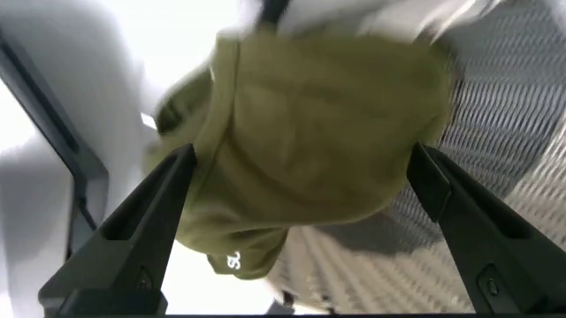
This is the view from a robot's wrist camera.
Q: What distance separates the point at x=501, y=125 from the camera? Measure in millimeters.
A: 468mm.
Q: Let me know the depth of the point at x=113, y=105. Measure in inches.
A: 19.2in.
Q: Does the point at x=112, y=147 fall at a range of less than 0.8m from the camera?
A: Yes.
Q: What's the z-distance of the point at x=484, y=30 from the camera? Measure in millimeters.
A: 376mm.
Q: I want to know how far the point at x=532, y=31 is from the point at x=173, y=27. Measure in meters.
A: 0.516m.
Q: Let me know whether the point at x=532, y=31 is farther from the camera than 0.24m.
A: Yes.
